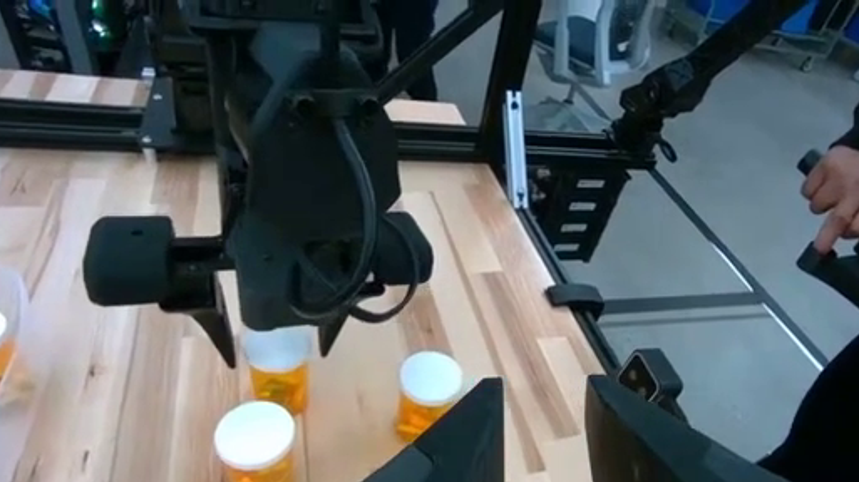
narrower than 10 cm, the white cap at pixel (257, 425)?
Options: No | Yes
Yes
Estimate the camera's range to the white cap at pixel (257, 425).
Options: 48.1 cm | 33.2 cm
33.2 cm
